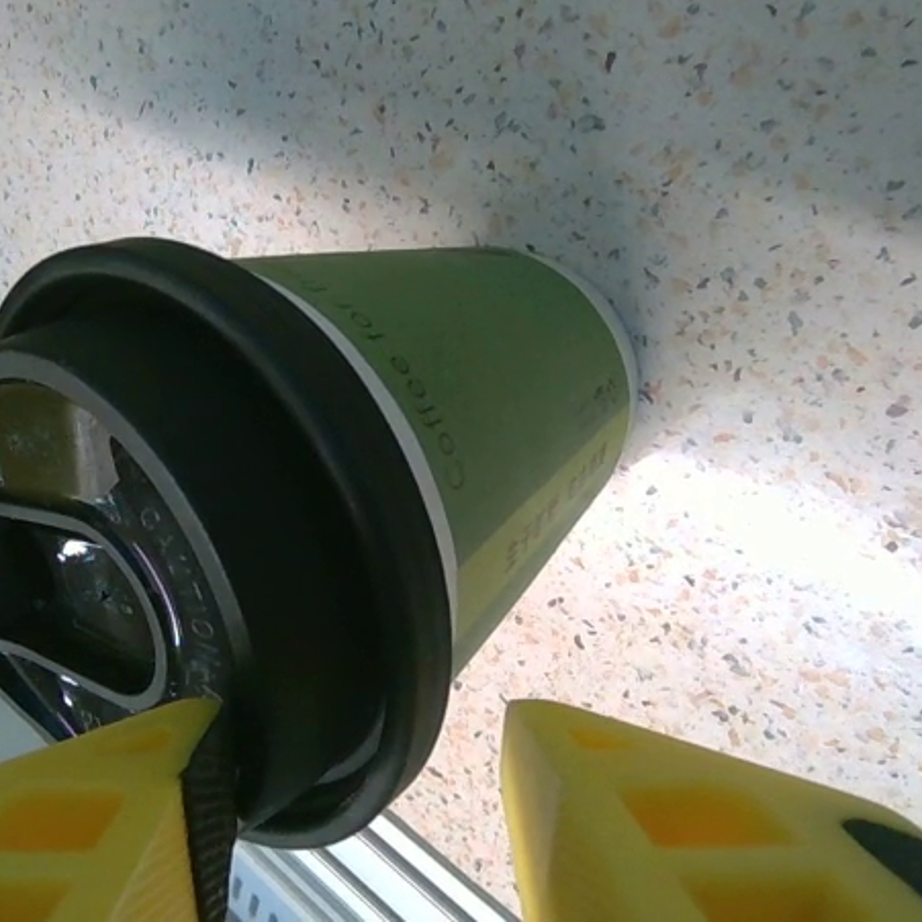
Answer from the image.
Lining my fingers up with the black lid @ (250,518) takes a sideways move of 12 millimetres left.
